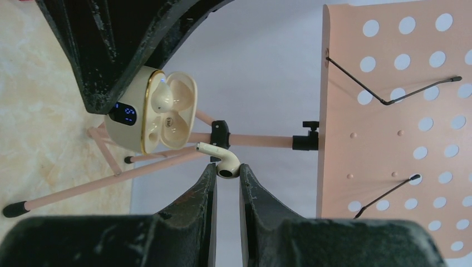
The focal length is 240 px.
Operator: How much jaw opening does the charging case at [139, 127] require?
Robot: 2 inches
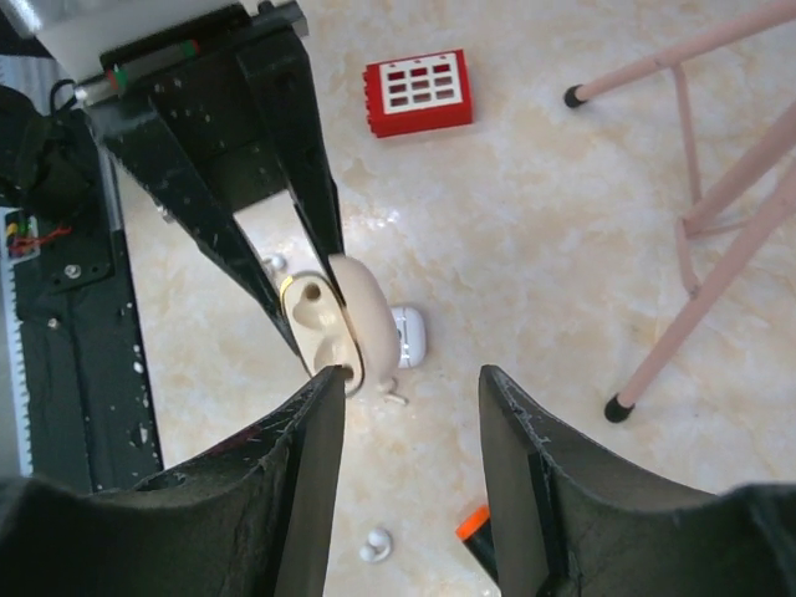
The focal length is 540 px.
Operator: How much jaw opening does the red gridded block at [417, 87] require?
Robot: 3 inches
